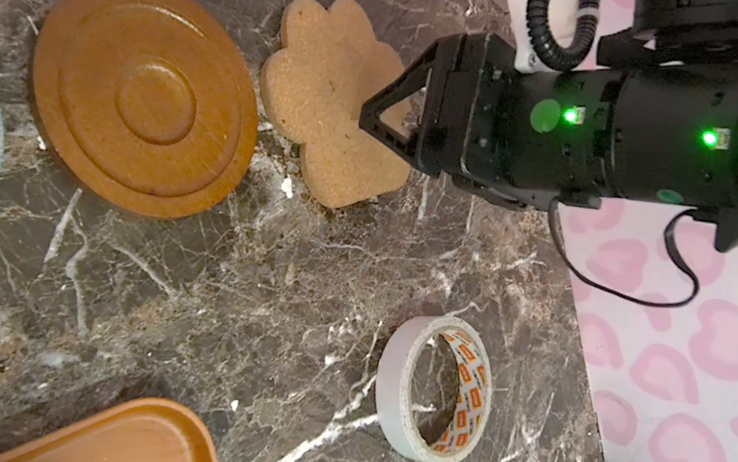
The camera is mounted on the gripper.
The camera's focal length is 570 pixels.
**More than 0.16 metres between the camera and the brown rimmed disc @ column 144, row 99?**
yes

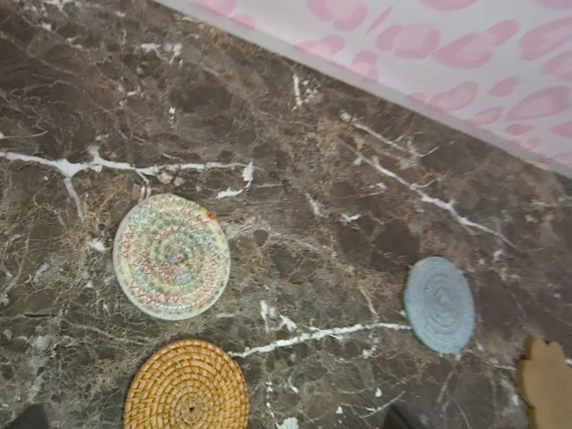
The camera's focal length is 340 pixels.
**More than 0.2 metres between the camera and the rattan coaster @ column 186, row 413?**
yes

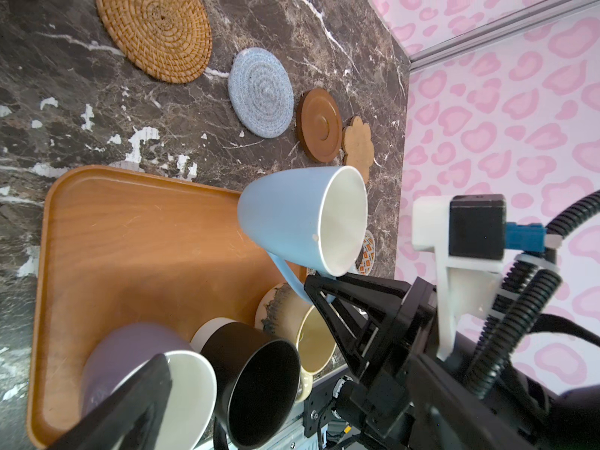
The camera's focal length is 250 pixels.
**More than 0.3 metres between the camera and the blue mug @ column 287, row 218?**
no

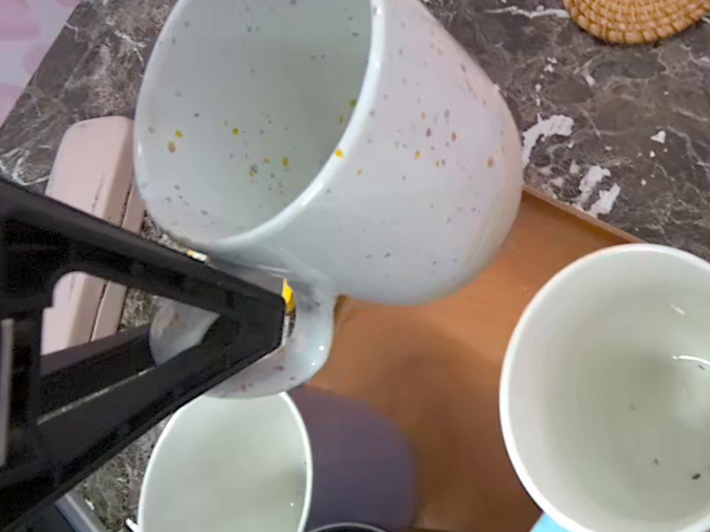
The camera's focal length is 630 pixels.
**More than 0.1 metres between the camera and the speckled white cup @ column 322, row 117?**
yes

